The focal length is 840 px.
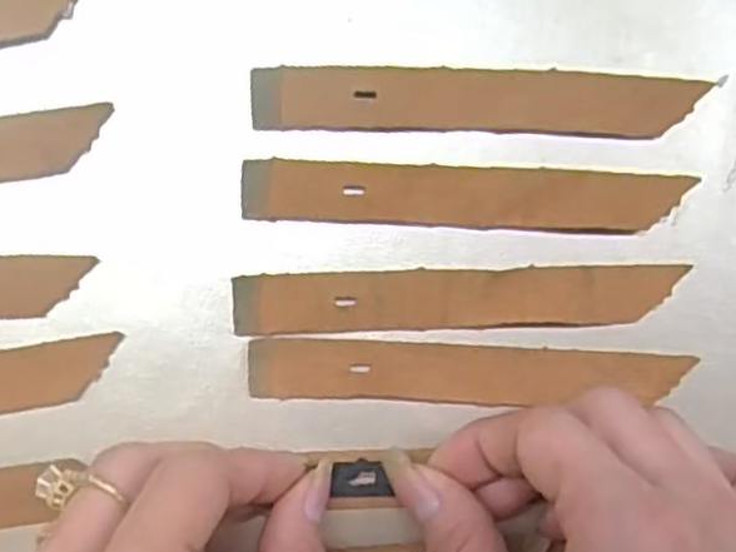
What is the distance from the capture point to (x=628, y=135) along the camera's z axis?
0.807 ft

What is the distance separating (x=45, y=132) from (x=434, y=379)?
0.125m

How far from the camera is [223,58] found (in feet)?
0.763

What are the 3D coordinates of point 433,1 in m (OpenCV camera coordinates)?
(0.018, -0.075, 0.241)

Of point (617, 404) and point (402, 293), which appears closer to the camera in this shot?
point (617, 404)

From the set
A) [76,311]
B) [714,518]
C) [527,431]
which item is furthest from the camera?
[76,311]

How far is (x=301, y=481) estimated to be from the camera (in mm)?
218

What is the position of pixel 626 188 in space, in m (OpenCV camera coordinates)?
(0.074, -0.025, 0.245)

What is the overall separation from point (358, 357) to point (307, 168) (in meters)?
0.054

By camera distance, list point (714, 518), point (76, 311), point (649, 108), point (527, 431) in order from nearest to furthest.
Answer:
point (714, 518) → point (527, 431) → point (76, 311) → point (649, 108)

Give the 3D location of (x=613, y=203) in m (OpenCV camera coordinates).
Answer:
(0.070, -0.020, 0.244)

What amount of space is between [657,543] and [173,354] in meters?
0.132

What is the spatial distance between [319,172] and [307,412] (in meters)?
0.067

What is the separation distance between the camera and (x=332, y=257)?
23.4cm

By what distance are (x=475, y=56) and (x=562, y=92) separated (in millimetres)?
27

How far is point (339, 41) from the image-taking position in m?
0.236

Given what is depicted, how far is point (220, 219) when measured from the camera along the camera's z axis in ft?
0.758

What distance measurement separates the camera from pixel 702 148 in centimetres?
24.9

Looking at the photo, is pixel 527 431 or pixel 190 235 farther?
pixel 190 235

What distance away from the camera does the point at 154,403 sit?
0.229 metres

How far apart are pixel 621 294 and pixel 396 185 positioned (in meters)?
0.072

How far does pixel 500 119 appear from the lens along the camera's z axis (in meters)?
0.241

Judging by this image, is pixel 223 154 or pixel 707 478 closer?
pixel 707 478
